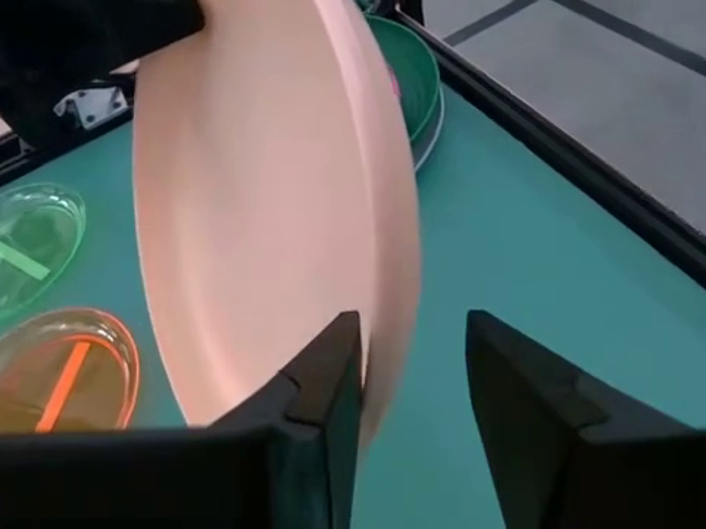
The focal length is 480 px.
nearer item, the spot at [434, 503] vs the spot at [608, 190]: the spot at [434, 503]
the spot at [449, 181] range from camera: 38 centimetres
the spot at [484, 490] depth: 26 centimetres
